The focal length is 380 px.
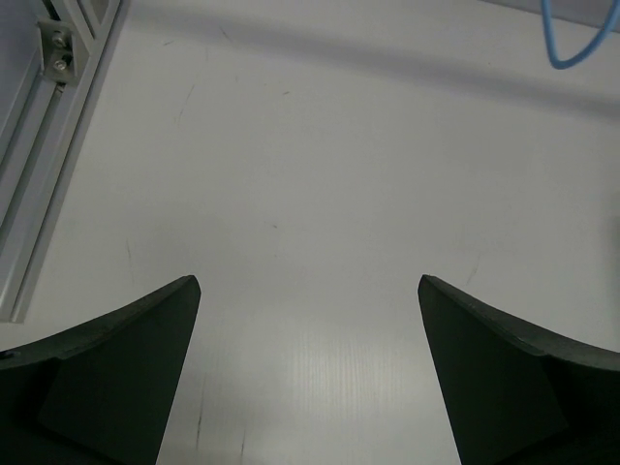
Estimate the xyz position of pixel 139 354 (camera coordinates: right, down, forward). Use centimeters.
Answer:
(-4.6, 3.1, 10.0)

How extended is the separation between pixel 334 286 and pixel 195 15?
1.309 feet

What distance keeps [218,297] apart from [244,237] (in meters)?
0.07

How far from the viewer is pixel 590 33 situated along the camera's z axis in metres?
0.65

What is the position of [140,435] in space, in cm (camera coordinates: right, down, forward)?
(-4.6, 5.3, 10.0)

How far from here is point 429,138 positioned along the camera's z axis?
19.68 inches

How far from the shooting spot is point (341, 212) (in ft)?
1.44

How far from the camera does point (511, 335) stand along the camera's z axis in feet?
0.28

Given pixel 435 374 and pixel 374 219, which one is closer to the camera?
pixel 435 374

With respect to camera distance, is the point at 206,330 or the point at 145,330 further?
the point at 206,330

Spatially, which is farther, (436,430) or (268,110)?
(268,110)

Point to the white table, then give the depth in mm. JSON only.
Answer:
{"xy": [320, 144], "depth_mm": 464}

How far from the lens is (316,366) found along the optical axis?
377mm

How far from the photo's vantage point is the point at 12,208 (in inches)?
13.34

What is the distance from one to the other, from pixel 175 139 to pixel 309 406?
31.9 centimetres

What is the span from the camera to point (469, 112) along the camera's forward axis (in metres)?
0.53

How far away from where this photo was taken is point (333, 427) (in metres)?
0.36

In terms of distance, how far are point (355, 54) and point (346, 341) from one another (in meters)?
0.39
